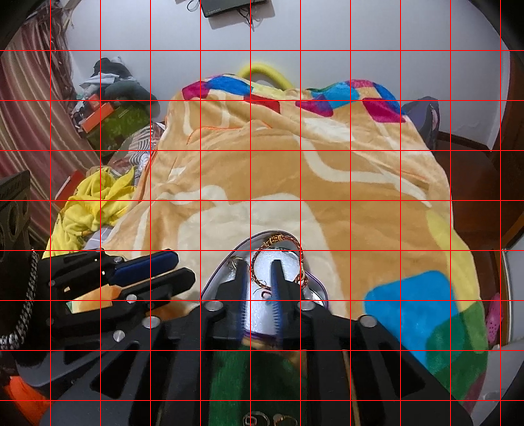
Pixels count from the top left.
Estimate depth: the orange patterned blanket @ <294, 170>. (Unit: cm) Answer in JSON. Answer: {"answer_cm": 24.6}
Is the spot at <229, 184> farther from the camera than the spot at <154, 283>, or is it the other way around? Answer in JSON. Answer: {"answer": "spot at <229, 184>"}
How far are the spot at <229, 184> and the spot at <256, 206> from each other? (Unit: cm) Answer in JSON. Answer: {"answer_cm": 5.2}
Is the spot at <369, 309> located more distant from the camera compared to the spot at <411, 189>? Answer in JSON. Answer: {"answer": false}
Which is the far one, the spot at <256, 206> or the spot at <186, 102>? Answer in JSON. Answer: {"answer": "spot at <186, 102>"}
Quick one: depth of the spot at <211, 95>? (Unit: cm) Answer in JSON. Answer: {"answer_cm": 48.1}
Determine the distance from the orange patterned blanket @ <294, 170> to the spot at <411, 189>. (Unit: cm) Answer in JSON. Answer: {"answer_cm": 18.4}
